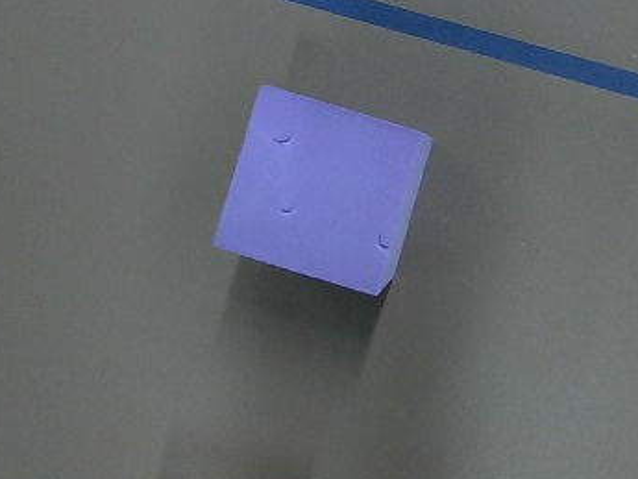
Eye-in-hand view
Q1. Tell me the width of the purple block in the real world.
A1. Around 2.5 inches across.

Q2. Where along the depth axis is the purple block, counting from the camera?
A2. Looks like 12.0 inches.

